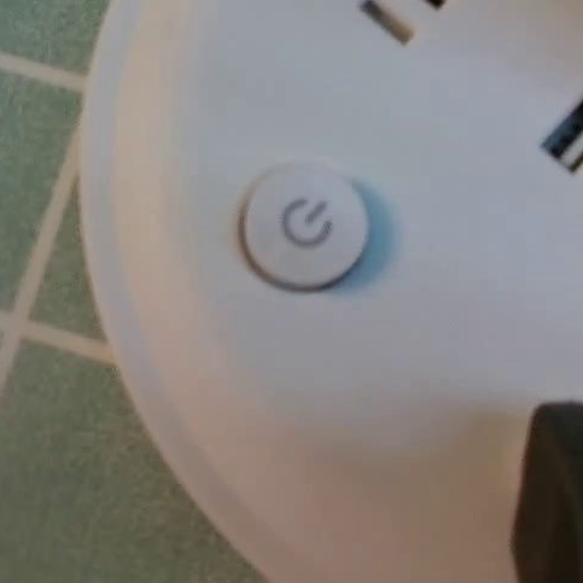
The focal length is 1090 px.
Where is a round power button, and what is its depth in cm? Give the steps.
Position in the image: (304, 210)
Opposite edges: (305, 163), (305, 290)
Size in pixels = 290 - 163 = 127 px
Physical size ~ 1.6 cm
Depth = focal length * physical size / size in pixels = 1090 * 1.6 / 127 = 13.7 cm
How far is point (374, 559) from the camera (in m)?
0.126
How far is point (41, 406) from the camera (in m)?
0.158
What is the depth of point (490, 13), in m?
0.138
